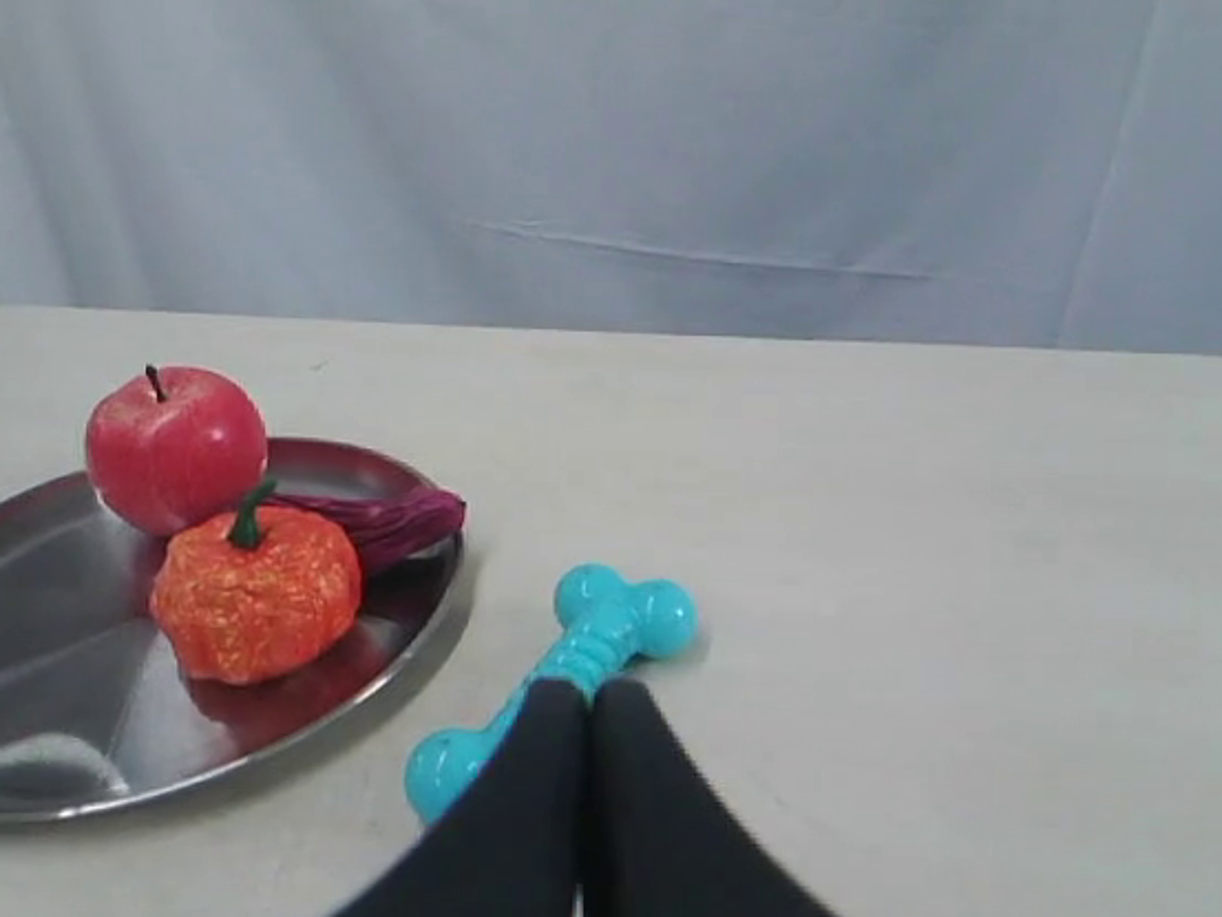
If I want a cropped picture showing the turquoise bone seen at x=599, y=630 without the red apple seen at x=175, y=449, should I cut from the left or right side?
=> left
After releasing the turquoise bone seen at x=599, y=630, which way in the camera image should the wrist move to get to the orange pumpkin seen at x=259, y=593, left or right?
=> left
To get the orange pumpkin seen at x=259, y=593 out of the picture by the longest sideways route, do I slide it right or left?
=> right
